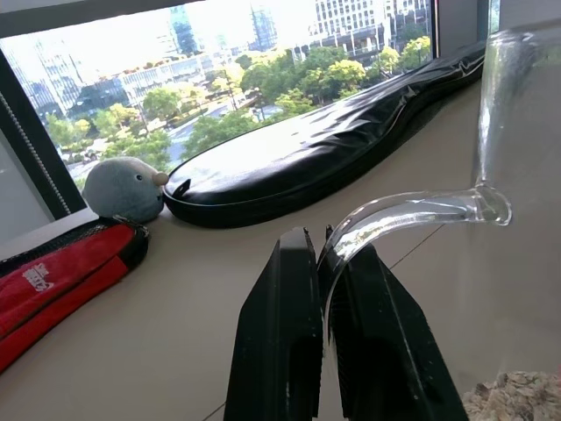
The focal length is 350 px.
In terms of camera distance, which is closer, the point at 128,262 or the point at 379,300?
the point at 379,300

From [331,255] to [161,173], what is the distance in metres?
0.31

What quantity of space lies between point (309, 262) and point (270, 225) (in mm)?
199

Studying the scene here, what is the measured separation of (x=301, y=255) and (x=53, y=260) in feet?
0.86

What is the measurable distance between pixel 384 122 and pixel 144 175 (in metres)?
0.24

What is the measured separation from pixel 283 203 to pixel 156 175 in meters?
0.14

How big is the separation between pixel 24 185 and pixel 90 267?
434 mm

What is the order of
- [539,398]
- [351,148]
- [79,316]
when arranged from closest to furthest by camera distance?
[539,398], [79,316], [351,148]

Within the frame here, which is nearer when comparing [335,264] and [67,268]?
[335,264]

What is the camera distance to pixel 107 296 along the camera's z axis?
0.783 feet

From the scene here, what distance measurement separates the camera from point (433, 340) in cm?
6.0

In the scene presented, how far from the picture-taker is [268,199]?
0.29 meters

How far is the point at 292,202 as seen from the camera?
11.30 inches

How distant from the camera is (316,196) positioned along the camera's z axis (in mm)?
292

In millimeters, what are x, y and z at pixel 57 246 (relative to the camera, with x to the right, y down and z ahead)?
(-197, 31, 289)

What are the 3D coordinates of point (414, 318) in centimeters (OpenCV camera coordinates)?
(2.4, 2.0, 6.4)

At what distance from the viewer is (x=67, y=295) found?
23.1 centimetres

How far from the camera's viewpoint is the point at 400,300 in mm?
67

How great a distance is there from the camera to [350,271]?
71 mm

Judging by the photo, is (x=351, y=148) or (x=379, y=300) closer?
(x=379, y=300)

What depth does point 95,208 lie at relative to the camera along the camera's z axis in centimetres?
32.3

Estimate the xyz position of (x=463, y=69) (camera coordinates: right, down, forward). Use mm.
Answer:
(212, -169, 413)

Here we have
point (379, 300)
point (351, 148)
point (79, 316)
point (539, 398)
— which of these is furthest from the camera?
point (351, 148)
